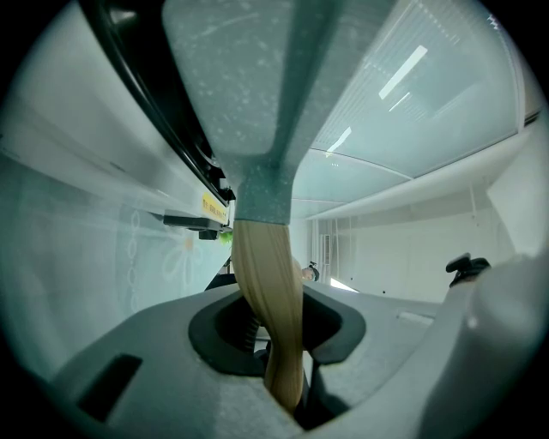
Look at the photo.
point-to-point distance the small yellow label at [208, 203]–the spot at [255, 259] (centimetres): 6.8
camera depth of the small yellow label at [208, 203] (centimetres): 10.3
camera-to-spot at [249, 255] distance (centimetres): 6.5
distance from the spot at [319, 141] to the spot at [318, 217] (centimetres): 316.1
